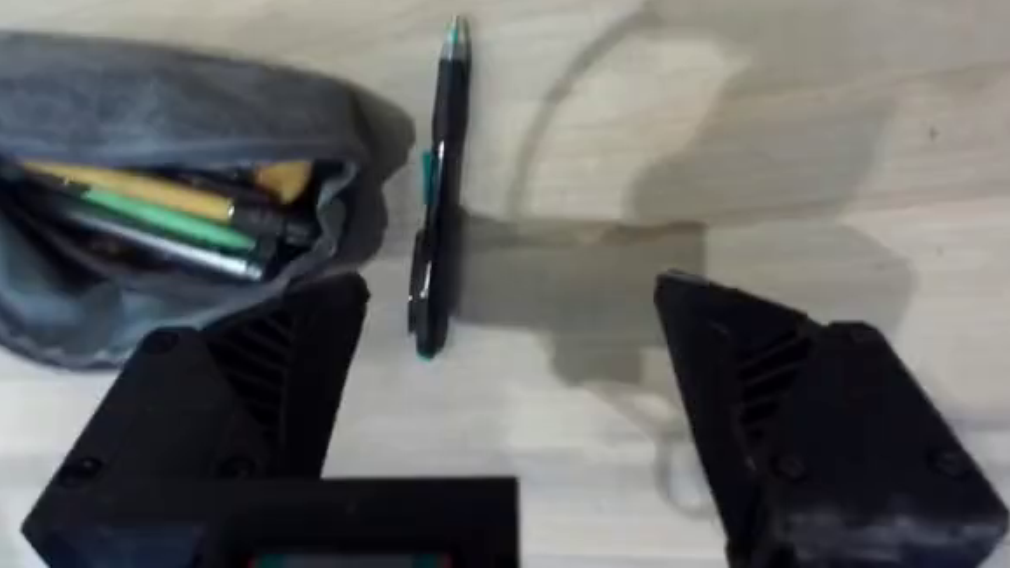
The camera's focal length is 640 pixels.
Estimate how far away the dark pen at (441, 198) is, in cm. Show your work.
True size ~ 14.4 cm
Edges: (424, 357), (461, 16)
Size in pixels = sqrt((461 - 424)**2 + (357 - 16)**2) = 343 px
Distance = focal length * true size / size in pixels = 640 * 14.4 / 343 = 26.9 cm
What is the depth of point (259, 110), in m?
0.221
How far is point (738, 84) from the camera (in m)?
0.236
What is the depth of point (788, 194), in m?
0.239
